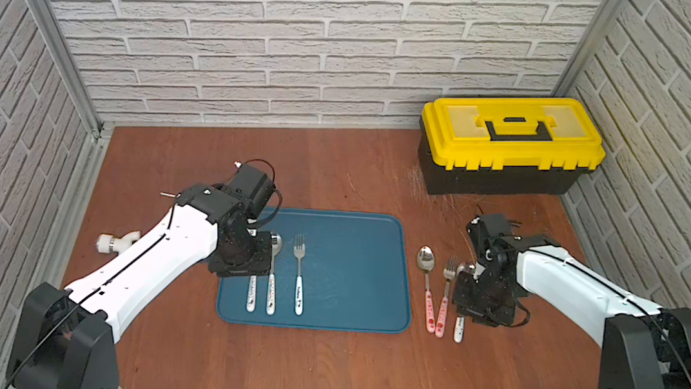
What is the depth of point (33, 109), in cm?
98.8
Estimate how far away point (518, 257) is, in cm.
64.1
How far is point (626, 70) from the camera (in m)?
0.952
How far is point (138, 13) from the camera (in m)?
1.016
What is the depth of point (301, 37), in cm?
106.1
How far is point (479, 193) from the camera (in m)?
1.097
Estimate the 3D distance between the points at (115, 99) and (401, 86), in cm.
73.0
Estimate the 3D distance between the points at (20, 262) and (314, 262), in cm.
60.2
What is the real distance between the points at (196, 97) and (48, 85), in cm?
33.6
